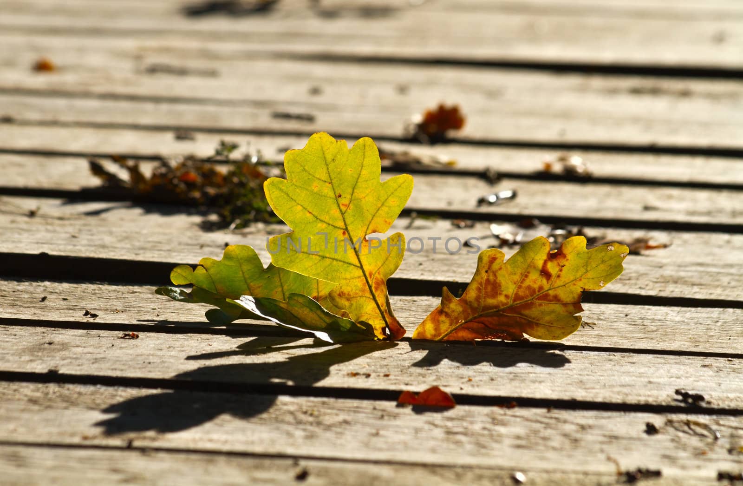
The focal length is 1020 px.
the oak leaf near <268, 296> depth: 35.0 centimeters
